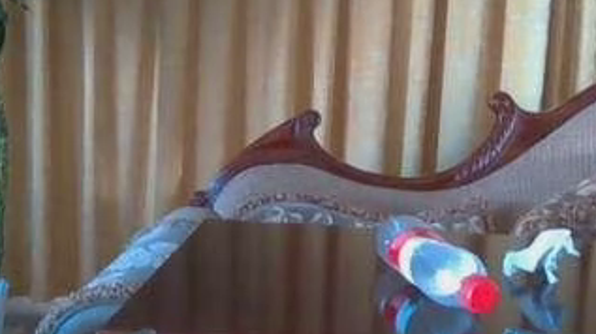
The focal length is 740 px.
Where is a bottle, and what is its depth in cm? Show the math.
Position in the image: (452, 276)
Edge pixels: (421, 290), (451, 245)
Apparent size = √((451 − 421)² + (290 − 245)²) = 54 px
Real size ≈ 5.3 cm
Depth = focal length × real size ÷ apparent size = 740 × 5.3 ÷ 54 = 72.6 cm
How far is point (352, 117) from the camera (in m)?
2.732
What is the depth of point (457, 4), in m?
2.648
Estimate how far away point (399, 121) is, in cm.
272.8
